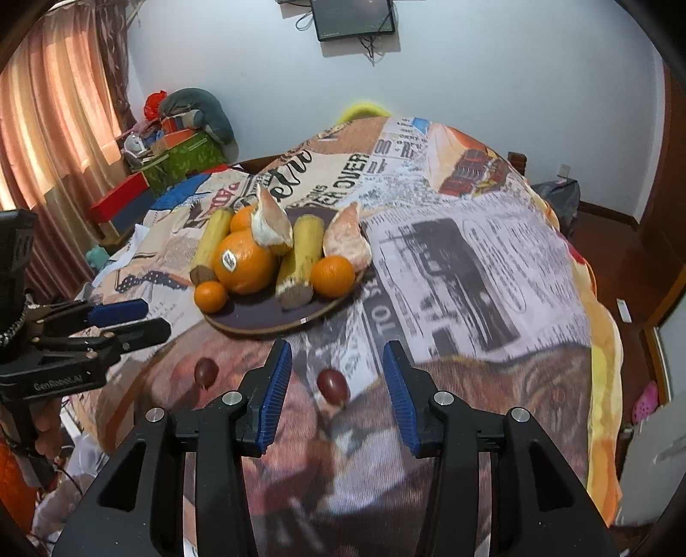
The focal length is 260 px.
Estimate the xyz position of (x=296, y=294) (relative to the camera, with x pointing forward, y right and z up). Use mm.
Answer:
(228, -34, -9)

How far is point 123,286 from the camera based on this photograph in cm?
33.7

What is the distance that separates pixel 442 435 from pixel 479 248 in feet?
0.817

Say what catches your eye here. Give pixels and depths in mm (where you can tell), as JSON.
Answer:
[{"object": "tablecloth", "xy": [471, 266], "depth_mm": 245}, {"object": "screen", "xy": [353, 16]}]

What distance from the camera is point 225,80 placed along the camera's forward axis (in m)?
1.195

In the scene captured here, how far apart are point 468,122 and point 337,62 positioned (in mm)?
780

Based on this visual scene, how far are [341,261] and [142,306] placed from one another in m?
0.180

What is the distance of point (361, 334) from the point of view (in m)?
0.207

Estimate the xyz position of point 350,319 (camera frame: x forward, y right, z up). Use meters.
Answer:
(0.218, 0.013, -0.029)

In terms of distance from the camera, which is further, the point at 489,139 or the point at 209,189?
the point at 489,139

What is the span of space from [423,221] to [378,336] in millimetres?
163

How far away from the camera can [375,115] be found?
1.223m

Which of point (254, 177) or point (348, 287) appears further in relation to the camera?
point (254, 177)

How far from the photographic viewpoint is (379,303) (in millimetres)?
224

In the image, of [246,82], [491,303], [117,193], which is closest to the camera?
[491,303]

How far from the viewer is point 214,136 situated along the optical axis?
1404 millimetres

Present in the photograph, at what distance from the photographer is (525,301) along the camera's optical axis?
0.214 metres

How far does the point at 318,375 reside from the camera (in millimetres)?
177
